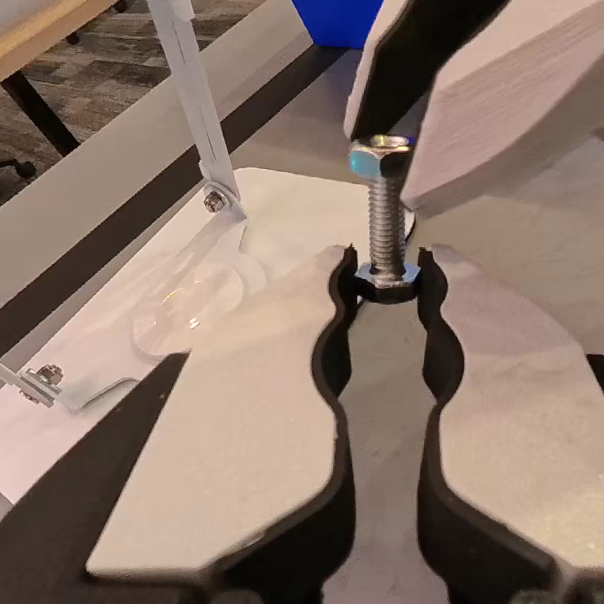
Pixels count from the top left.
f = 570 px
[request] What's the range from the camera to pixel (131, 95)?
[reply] 2.842 m
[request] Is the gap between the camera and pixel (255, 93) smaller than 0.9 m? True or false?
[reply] true
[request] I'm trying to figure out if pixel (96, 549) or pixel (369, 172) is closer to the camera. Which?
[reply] pixel (96, 549)
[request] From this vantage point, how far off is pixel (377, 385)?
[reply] 0.237 m
